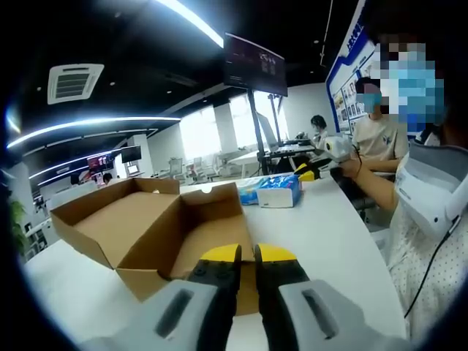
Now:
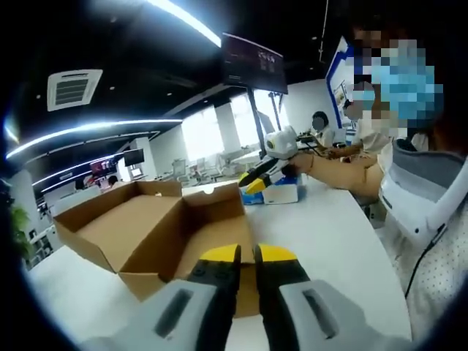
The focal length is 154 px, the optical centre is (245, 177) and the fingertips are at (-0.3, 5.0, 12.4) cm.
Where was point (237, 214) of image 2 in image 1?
[234, 214]
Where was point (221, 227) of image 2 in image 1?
[219, 226]
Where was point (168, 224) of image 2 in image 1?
[166, 222]
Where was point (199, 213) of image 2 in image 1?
[196, 211]
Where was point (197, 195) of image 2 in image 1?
[194, 194]
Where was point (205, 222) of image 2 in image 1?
[202, 221]
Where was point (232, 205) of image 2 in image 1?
[229, 204]
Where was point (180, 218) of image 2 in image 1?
[178, 216]
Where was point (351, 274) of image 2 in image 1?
[348, 275]
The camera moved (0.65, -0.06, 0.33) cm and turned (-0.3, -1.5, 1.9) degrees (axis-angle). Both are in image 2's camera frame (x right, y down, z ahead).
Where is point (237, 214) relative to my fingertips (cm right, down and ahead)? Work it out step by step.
In image 1: (234, 214)
Lens distortion: small
Corrected for the turn = (234, 214) rotated by (0.3, 1.5, -1.9) degrees = (239, 213)
Parallax in x = 239 - 237 = 2 px, too small to triangulate
Depth by eye ≈ 36.3 cm
Right of the camera = (x - centre x) · depth / focal length = (237 - 245) · 36.3 / 154 = -1.9 cm
Down from the camera = (y - centre y) · depth / focal length = (214 - 177) · 36.3 / 154 = 8.7 cm
Offset = (right, down, depth) - fingertips = (-1.9, 8.7, 36.3) - (-0.3, 5.0, 12.4) = (-1.6, 3.7, 23.9) cm
Between the fingers? no
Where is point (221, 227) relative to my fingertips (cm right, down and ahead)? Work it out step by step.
In image 1: (219, 226)
Lens distortion: small
Corrected for the turn = (219, 226) rotated by (0.3, 1.5, -1.9) degrees = (225, 226)
Parallax in x = 225 - 221 = 4 px, too small to triangulate
Depth by eye ≈ 32.6 cm
Right of the camera ≈ -5.1 cm
Down from the camera ≈ 11.0 cm
Offset = (right, down, depth) - fingertips = (-5.1, 11.0, 32.6) - (-0.3, 5.0, 12.4) = (-4.8, 6.0, 20.2) cm
Between the fingers? no
